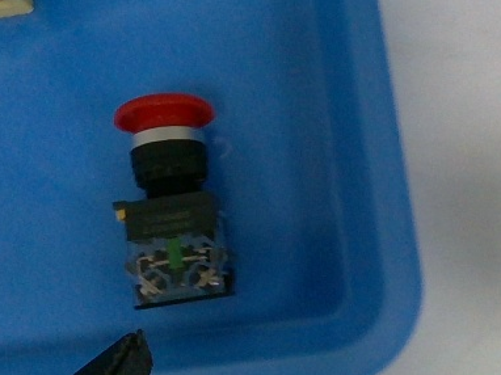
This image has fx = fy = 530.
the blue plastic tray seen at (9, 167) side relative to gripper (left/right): left
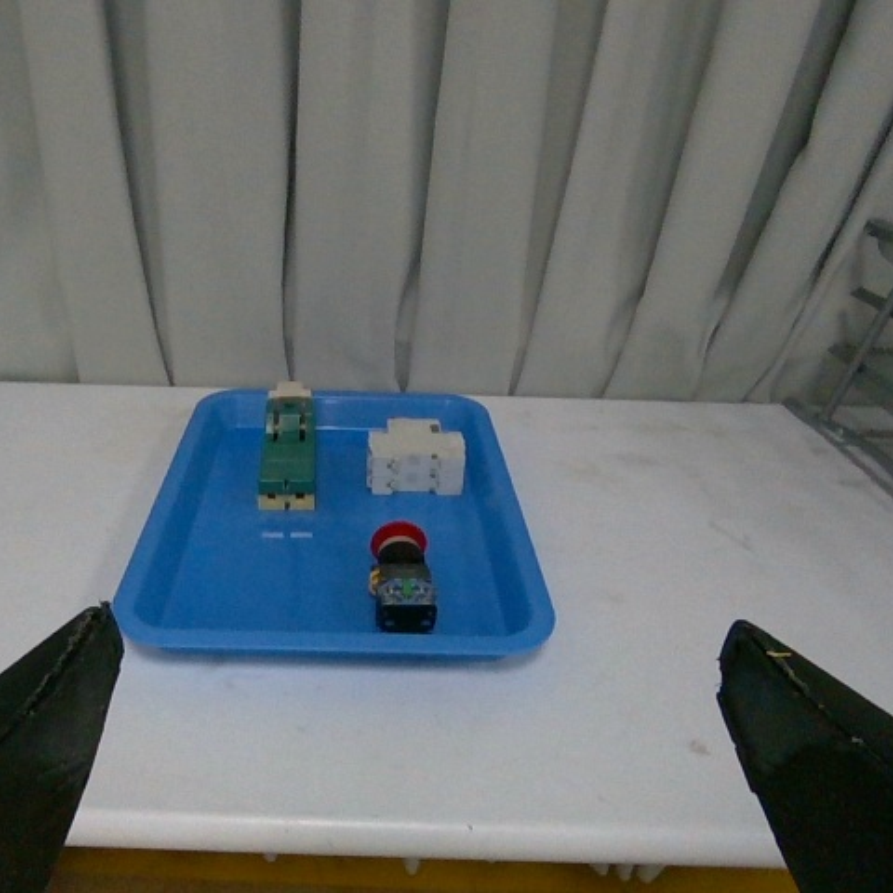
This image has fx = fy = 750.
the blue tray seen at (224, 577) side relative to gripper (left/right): left
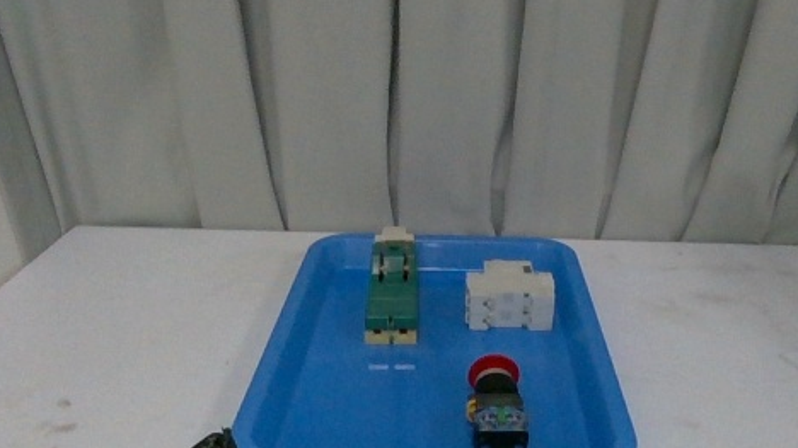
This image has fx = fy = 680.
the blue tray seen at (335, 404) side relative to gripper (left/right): left
